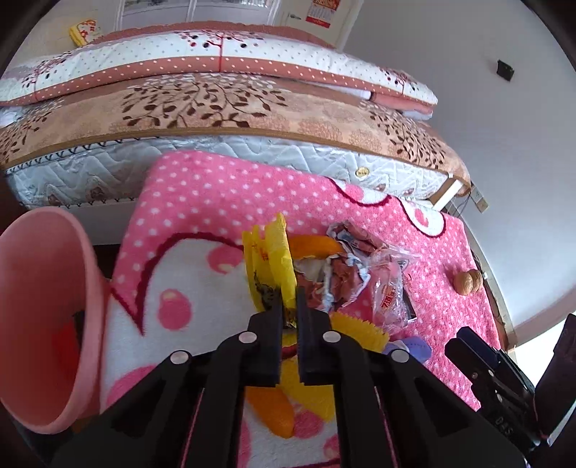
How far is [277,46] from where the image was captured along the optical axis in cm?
43.0

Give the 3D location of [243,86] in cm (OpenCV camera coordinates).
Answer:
(-10.3, -34.3, 41.4)

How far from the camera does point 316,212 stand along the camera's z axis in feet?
0.835

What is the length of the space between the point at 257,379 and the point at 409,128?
0.801 metres

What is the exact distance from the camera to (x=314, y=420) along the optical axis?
0.129 m

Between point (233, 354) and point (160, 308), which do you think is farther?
point (160, 308)

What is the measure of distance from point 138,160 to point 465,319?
0.632 metres

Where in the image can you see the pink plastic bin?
(40,288)

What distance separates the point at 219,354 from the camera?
0.069m

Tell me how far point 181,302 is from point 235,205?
0.113 metres

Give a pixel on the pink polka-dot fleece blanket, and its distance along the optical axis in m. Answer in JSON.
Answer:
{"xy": [216, 202], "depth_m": 0.217}

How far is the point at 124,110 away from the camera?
287 millimetres

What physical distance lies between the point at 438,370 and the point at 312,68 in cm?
71.0

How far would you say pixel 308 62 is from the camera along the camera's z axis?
1.558 feet

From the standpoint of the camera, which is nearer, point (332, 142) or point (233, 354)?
point (233, 354)

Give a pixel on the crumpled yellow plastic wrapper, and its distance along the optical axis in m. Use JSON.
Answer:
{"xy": [268, 265], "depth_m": 0.141}

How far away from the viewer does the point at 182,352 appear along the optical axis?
0.067 meters

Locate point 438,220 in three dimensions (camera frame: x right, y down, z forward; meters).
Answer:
(0.263, -0.029, 0.325)

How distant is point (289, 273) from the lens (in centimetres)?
12.6

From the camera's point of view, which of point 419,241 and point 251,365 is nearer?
point 251,365
